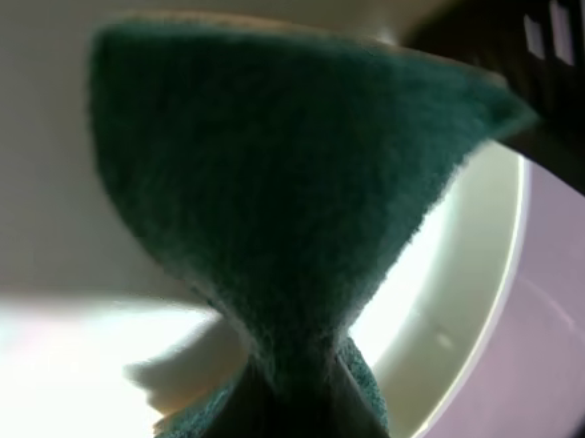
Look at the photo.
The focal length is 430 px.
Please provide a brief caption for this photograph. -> Close-up of a green cloth above a pale, curved-rim object
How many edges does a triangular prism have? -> Nine edges
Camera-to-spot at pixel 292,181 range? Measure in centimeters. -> That's 7.9 centimetres.
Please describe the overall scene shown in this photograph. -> A dark, soft-looking piece of material fills the centre of the view, narrowing towards the bottom. Behind it is a pale object with a curved rim, resting near a light purple-grey surface. Much of the image is blurred, and there is a bright area at the lower left.
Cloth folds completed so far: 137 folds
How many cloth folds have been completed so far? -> 137 folds
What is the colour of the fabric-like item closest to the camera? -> Dark green
